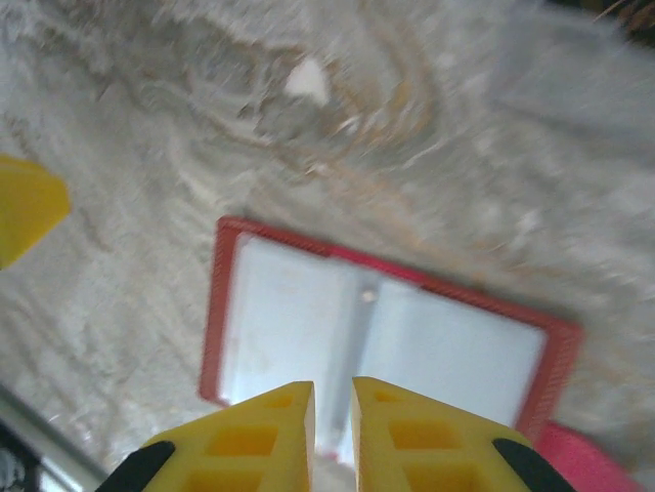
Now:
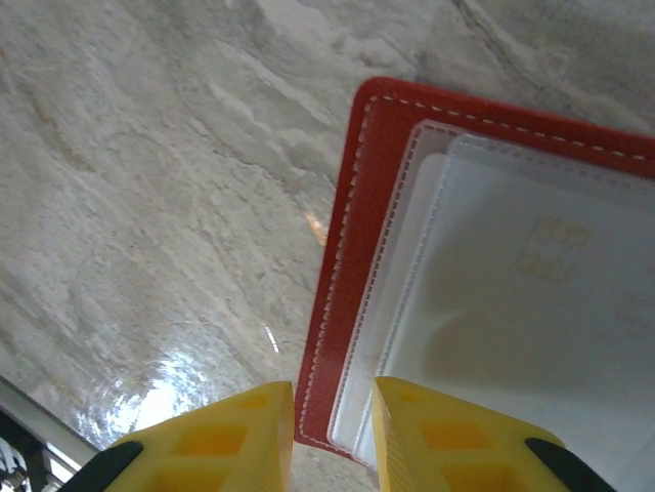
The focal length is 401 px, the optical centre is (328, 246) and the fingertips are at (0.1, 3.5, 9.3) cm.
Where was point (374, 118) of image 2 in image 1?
[223, 233]
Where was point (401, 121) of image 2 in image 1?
[233, 233]
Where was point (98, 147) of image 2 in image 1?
[115, 240]
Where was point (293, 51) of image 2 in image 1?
[201, 203]
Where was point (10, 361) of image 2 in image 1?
[31, 384]
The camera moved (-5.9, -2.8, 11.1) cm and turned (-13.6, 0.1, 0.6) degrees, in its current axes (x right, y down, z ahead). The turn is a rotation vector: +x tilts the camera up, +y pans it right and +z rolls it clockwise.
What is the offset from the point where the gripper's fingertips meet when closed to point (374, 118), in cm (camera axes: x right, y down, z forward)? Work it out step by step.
In image 1: (223, 233)
Lens distortion: small
Corrected for the turn = (223, 233) rotated by (13.6, -0.1, -0.6) degrees = (218, 136)
Parallax in x = 218 − 374 = -156 px
Pixels from centre = 218 − 328 = -110 px
Depth = (focal length × move right − pixels from centre × move ahead) ÷ parallax = (401 × (-5.9) − (-110) × 11.1) ÷ (-156) = (-2365.9 − (-1221)) ÷ (-156) = -1144.9 ÷ (-156) = 7.3 cm
Right of the camera = (x − centre x) × depth ÷ focal length = (374 − 328) × 7.3 ÷ 401 = 0.8 cm
Down from the camera = (y − centre y) × depth ÷ focal length = (118 − 246) × 7.3 ÷ 401 = -2.3 cm
Offset = (right, down, depth) − fingertips = (0.8, -2.3, 7.3) − (0.1, 3.5, 9.3) = (0.7, -5.8, -2.0) cm
Would the fingertips close on that exact spot? no
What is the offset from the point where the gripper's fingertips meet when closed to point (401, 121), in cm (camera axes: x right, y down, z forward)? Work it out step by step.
In image 1: (233, 233)
Lens distortion: small
Corrected for the turn = (233, 233) rotated by (13.6, -0.1, -0.6) degrees = (228, 136)
Parallax in x = 228 − 401 = -173 px
Pixels from centre = 228 − 328 = -100 px
Depth = (focal length × move right − pixels from centre × move ahead) ÷ parallax = (401 × (-5.9) − (-100) × 11.1) ÷ (-173) = (-2365.9 − (-1110)) ÷ (-173) = -1255.9 ÷ (-173) = 7.3 cm
Right of the camera = (x − centre x) × depth ÷ focal length = (401 − 328) × 7.3 ÷ 401 = 1.3 cm
Down from the camera = (y − centre y) × depth ÷ focal length = (121 − 246) × 7.3 ÷ 401 = -2.3 cm
Offset = (right, down, depth) − fingertips = (1.3, -2.3, 7.3) − (0.1, 3.5, 9.3) = (1.2, -5.8, -2.0) cm
Would the fingertips close on that exact spot? no
